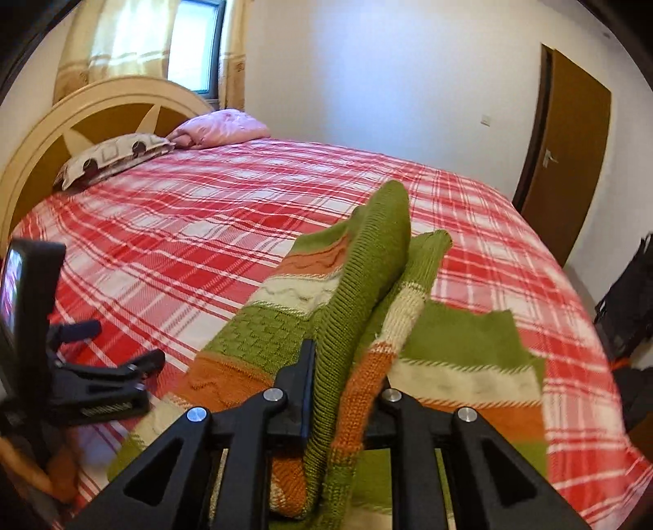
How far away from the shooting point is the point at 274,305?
171 mm

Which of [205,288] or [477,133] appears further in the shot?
[477,133]

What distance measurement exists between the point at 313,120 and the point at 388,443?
7.869 feet

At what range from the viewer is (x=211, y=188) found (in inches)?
20.95

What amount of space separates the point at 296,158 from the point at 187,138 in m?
0.733

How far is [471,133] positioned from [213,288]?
2232mm

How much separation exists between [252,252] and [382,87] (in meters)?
2.098

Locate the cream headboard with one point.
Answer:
[101,106]

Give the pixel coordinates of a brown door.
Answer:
(567, 163)

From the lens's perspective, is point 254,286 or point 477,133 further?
point 477,133

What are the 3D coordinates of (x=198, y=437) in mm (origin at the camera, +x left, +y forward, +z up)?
(36, 53, -44)

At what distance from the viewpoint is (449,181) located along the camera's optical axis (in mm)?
825

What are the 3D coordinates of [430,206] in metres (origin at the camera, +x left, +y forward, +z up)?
(-0.246, 0.556, 0.180)

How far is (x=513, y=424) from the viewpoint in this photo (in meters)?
0.130

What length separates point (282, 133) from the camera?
2.078 metres

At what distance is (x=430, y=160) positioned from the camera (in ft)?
6.033

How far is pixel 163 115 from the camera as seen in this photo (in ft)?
3.474

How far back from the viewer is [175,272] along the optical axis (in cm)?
27.2

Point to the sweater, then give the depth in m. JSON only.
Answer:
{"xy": [285, 326], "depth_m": 0.154}

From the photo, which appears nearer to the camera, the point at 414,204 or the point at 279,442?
the point at 279,442
